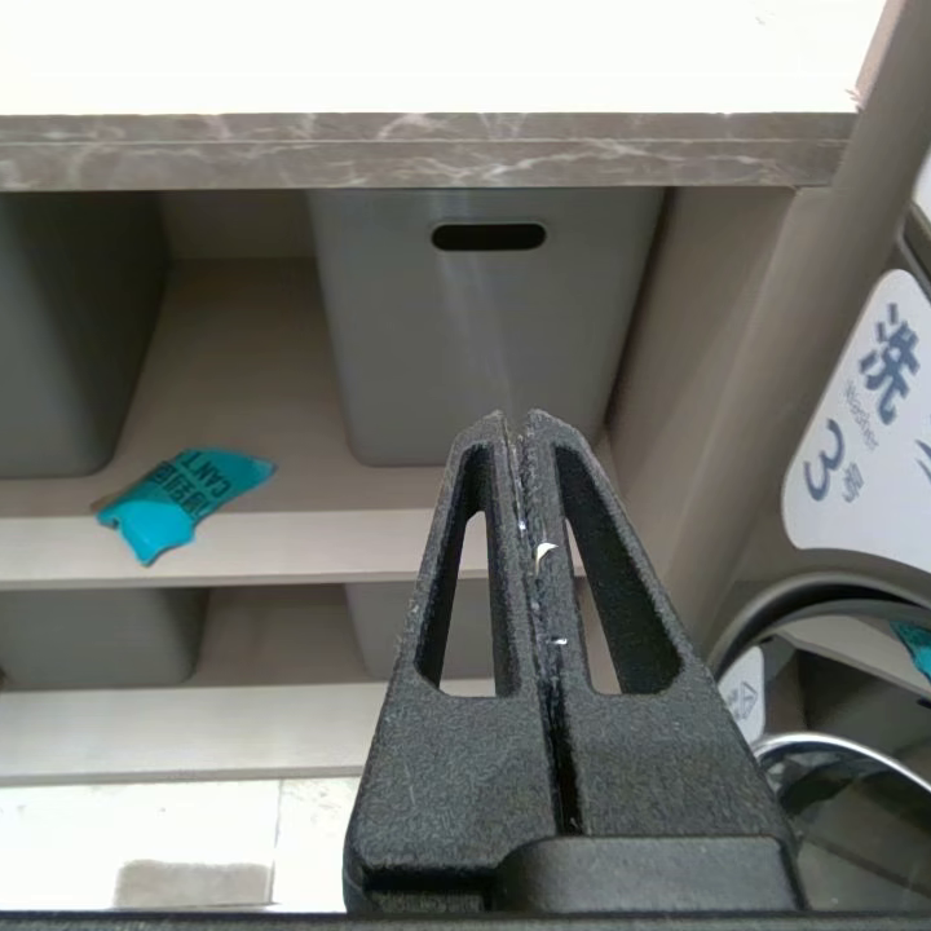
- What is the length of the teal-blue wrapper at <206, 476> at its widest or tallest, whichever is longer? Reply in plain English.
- The object referred to as the teal-blue wrapper at <206, 476> is roughly 12 cm long.
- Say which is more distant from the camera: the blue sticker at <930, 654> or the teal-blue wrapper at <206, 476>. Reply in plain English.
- Of the blue sticker at <930, 654> and the teal-blue wrapper at <206, 476>, the camera is farther from the teal-blue wrapper.
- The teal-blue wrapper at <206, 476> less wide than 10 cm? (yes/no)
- yes
